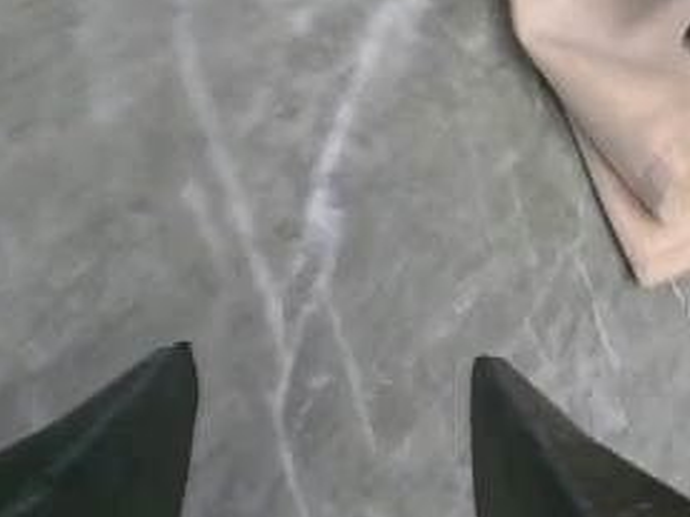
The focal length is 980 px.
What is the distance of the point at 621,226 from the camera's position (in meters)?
0.377

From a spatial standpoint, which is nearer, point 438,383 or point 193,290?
point 193,290

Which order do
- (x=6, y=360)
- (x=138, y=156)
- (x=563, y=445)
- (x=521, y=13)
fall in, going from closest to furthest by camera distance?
1. (x=563, y=445)
2. (x=6, y=360)
3. (x=138, y=156)
4. (x=521, y=13)

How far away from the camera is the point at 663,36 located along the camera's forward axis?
1.297 feet

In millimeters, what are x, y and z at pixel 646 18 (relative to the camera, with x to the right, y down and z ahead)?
(122, -97, 393)

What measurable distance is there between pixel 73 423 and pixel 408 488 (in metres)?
0.234

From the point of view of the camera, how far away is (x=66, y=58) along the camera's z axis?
0.996 ft

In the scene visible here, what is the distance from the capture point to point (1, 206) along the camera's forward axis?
0.291m

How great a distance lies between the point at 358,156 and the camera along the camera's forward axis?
13.33 inches

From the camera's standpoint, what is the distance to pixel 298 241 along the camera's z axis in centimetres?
32.6

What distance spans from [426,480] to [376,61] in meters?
0.147

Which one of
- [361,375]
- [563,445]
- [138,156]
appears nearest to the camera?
[563,445]

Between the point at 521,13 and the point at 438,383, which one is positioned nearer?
the point at 438,383

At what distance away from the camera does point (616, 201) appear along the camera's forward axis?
1.239ft

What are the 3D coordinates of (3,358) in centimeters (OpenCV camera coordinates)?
(-9.9, 2.9, 28.7)

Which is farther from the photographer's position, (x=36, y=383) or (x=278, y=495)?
(x=278, y=495)

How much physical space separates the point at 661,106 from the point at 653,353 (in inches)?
3.78

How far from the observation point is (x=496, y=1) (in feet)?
1.207

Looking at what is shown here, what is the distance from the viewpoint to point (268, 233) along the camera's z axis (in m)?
0.323

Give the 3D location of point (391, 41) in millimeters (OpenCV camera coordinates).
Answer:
(17, -77, 348)

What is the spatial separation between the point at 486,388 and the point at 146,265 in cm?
19.0

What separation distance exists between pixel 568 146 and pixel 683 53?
0.072 meters
